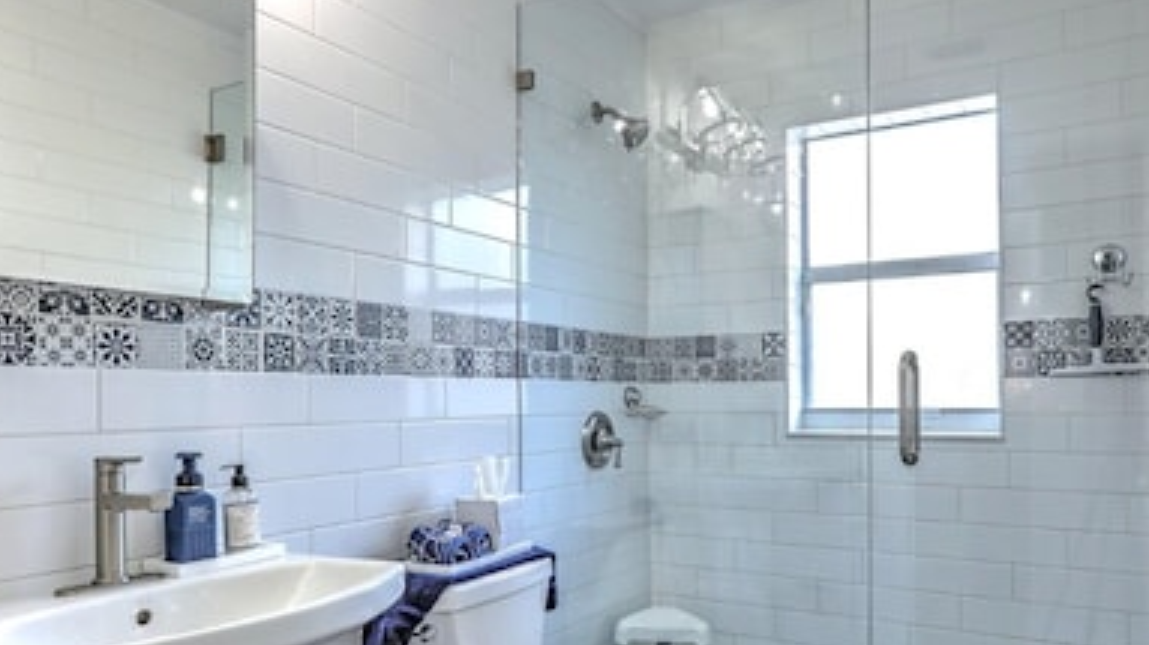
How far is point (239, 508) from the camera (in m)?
1.505
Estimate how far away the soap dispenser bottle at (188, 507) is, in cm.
142.7
